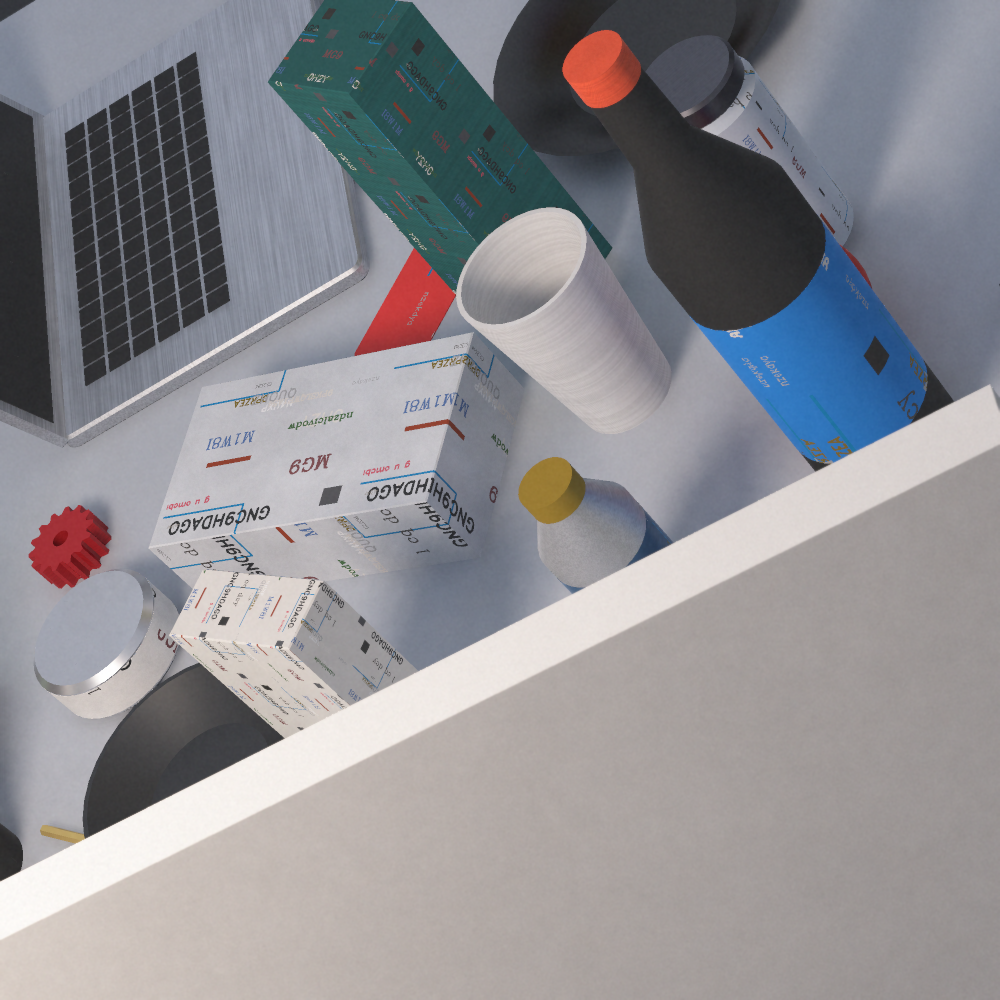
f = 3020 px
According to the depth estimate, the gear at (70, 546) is 1.8 meters from the camera.
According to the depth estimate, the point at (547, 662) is 0.8 meters from the camera.
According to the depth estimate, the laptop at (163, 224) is 2.0 meters from the camera.
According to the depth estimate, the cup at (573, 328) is 1.6 meters from the camera.
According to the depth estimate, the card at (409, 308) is 1.8 meters from the camera.
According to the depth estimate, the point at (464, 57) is 1.9 meters from the camera.
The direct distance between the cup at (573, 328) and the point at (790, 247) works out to 0.2 meters.
